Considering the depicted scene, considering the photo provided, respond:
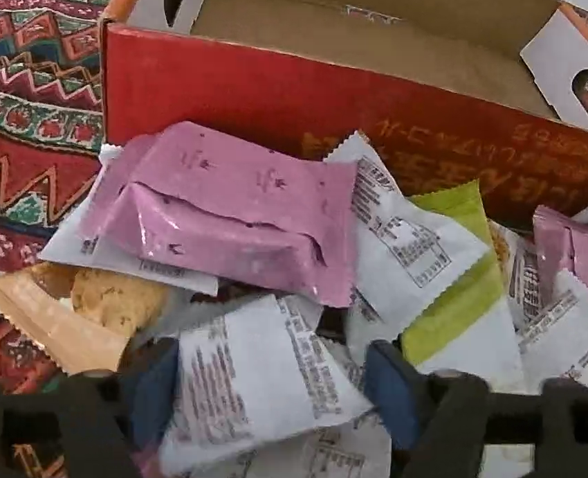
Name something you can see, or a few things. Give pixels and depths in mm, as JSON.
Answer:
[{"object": "white packet", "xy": [267, 373], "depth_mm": 137}, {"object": "pink packet", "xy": [232, 220], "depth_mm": 170}]

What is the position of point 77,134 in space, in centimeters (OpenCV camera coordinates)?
(-10.5, -5.1, 23.4)

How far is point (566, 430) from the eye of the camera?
0.244ft

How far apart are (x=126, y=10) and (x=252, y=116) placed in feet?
0.231

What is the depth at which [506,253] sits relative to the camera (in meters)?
0.233

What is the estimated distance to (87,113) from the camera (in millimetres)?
244

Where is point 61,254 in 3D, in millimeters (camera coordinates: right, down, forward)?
(-80, 6, 167)

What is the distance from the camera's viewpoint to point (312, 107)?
20.7cm

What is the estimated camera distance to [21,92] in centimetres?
24.1

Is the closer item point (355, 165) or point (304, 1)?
point (355, 165)

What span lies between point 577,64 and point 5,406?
423mm

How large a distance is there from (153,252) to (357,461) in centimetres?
9.3

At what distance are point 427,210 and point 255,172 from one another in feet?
0.235

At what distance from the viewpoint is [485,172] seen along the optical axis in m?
0.234

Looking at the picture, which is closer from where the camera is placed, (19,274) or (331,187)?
(19,274)

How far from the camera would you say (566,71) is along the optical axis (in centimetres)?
36.2

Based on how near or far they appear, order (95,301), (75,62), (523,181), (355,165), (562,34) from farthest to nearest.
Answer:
(562,34) → (75,62) → (523,181) → (355,165) → (95,301)

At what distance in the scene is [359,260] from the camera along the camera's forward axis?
0.598 ft
